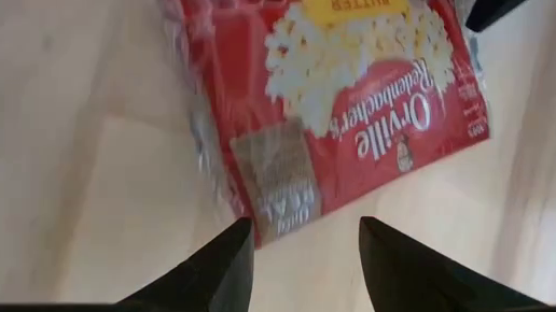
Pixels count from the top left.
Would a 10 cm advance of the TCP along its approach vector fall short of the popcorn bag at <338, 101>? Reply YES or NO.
NO
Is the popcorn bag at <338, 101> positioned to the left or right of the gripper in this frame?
right
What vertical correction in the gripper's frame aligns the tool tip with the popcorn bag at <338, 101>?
3.0 cm up
